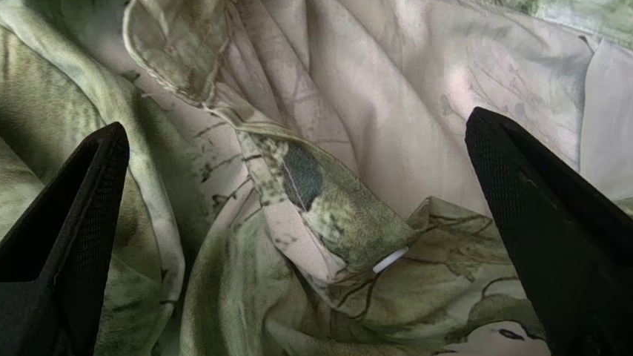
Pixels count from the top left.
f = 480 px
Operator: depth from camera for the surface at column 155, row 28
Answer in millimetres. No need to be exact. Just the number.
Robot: 126
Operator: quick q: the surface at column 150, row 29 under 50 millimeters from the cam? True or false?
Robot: False
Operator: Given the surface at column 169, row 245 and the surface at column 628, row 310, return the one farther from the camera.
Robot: surface at column 169, row 245
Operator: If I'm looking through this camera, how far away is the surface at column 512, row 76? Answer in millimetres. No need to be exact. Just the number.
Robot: 288
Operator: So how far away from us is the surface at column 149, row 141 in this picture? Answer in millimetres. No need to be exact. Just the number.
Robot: 153
